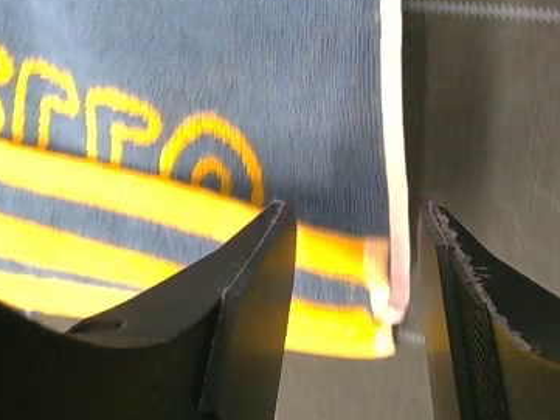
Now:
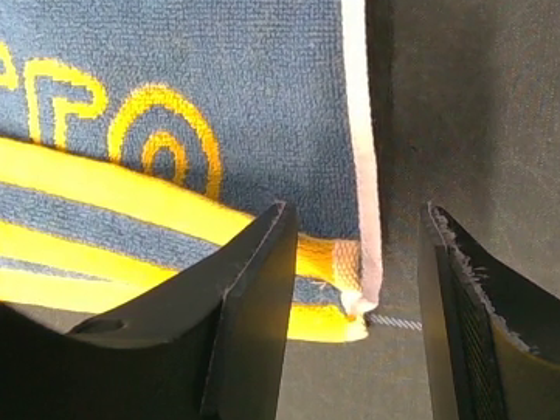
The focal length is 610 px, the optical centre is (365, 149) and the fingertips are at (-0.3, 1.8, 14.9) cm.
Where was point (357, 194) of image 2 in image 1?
[389, 218]
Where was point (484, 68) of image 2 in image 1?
[508, 105]
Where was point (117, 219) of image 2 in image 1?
[162, 230]
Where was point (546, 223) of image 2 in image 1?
out of view
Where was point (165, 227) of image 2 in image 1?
[206, 236]
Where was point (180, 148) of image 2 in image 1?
[227, 170]
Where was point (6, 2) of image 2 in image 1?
[74, 38]
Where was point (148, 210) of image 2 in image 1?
[191, 220]
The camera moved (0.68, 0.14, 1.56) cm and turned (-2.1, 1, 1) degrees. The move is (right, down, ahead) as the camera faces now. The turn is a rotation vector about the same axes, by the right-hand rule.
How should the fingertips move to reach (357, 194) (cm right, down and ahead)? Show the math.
Same point in image 1: (389, 218)
Lens distortion: small
With the camera's turn undone = (389, 218) rotated by (2.1, -1, -1) degrees = (379, 195)
Shift in x = 379 − 357 = 22 px
Pixels from centre = 379 − 365 = 14 px
Depth = (focal length × move right − pixels from centre × move ahead) / shift = (610 × 0.68 − 14 × 1.56) / 22 = (414.8 − 21.84) / 22 = 392.96 / 22 = 17.9 cm
Right of the camera = (x − centre x) × depth / focal length = (357 − 365) × 17.9 / 610 = -0.2 cm
Down from the camera = (y − centre y) × depth / focal length = (194 − 149) × 17.9 / 610 = 1.3 cm
Offset = (right, down, depth) − fingertips = (-0.2, 1.3, 17.9) − (-0.3, 1.8, 14.9) = (0.1, -0.5, 3.0) cm
Between the fingers? no
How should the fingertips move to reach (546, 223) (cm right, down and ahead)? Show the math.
Same point in image 1: out of view, so can't triangulate
Depth by eye ≈ 17.0 cm
Right of the camera = (x − centre x) × depth / focal length = (546 − 365) × 17.0 / 610 = 5.0 cm
Down from the camera = (y − centre y) × depth / focal length = (223 − 149) × 17.0 / 610 = 2.1 cm
Offset = (right, down, depth) − fingertips = (5.0, 2.1, 17.0) − (-0.3, 1.8, 14.9) = (5.3, 0.3, 2.1) cm
Between the fingers? no
